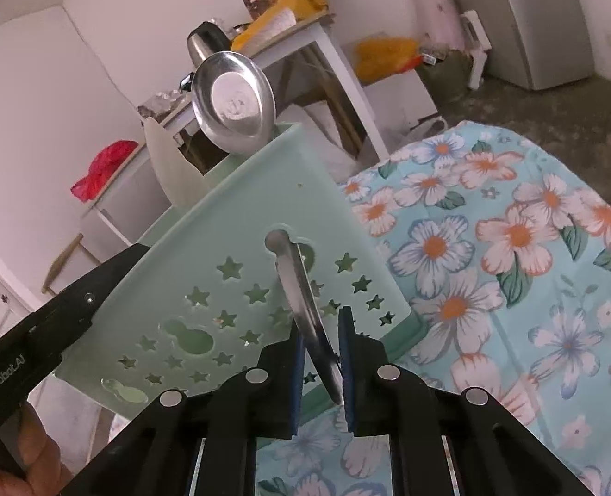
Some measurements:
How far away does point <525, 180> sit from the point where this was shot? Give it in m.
0.185m, roughly.
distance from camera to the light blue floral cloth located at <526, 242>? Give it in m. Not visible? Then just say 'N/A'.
Roughly 0.147m from the viewpoint.
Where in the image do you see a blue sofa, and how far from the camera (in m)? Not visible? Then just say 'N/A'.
N/A
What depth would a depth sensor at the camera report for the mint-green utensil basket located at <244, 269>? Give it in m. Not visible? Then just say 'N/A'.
Around 0.107m.
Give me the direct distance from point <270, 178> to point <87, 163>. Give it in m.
Somewhere around 2.079m.
